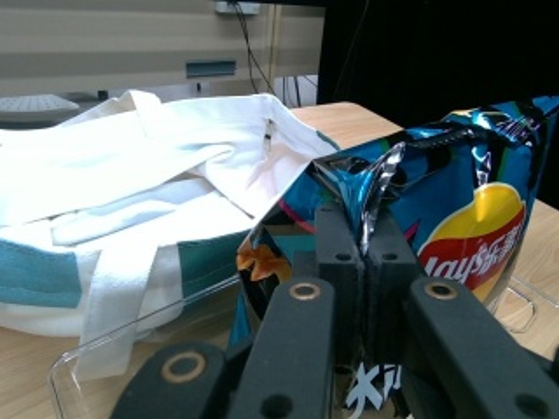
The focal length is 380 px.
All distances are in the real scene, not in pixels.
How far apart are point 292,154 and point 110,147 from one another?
0.574 ft

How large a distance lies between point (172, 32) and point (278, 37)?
0.453m

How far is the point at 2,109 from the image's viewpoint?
158.2 cm

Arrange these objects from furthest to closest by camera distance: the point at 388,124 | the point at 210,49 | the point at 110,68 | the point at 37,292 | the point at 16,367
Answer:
the point at 210,49 → the point at 110,68 → the point at 388,124 → the point at 16,367 → the point at 37,292

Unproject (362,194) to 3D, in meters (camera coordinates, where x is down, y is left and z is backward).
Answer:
(-0.004, -0.022, -0.099)

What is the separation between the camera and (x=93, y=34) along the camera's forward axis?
1.264m

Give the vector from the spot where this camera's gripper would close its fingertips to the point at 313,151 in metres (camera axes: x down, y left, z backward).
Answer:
(-0.063, -0.014, -0.248)

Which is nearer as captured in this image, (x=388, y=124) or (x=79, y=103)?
(x=388, y=124)

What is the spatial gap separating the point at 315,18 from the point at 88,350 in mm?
1745

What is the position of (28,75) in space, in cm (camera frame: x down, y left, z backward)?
(-41.7, 77.8, -124.1)

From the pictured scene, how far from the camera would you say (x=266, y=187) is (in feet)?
1.331

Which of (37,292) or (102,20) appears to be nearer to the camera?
(37,292)

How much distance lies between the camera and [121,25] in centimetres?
128.9

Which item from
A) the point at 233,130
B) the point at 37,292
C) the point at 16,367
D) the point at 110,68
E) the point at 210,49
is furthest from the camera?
the point at 210,49

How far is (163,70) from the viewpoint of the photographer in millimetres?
1440

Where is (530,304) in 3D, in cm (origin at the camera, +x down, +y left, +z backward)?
(8.8, -23.1, -33.0)

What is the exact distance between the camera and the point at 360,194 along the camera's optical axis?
99 millimetres

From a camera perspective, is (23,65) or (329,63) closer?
(23,65)

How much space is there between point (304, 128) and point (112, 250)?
219mm

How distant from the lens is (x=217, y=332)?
0.282m

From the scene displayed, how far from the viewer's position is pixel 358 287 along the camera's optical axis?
8.1cm

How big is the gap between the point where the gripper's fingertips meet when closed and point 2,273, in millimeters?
168

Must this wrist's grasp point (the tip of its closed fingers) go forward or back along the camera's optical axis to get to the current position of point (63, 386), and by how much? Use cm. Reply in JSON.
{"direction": "forward", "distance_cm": 13.0}

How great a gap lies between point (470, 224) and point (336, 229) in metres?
0.073

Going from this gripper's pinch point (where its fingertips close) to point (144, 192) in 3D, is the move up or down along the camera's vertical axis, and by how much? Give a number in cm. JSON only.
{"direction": "up", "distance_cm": 2.4}

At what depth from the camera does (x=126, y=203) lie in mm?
367

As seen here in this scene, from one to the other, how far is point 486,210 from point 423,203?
35 mm
